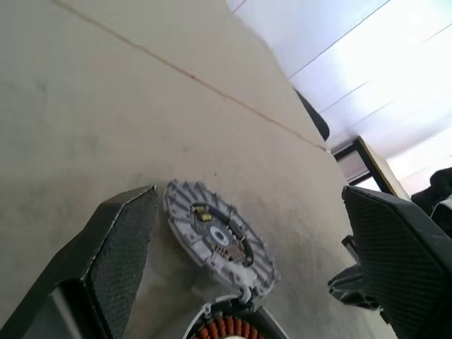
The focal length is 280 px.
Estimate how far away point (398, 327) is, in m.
0.072
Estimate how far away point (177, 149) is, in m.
0.211
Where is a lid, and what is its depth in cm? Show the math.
Pixel: (207, 226)
Opposite edges: (170, 181), (265, 295)
Apparent size = √((265 − 170)² + (295 − 181)²) = 148 px
Physical size ≈ 8.8 cm
Distance = focal length × physical size / apparent size = 280 × 8.8 / 148 = 16.6 cm
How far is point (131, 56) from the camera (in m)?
0.229
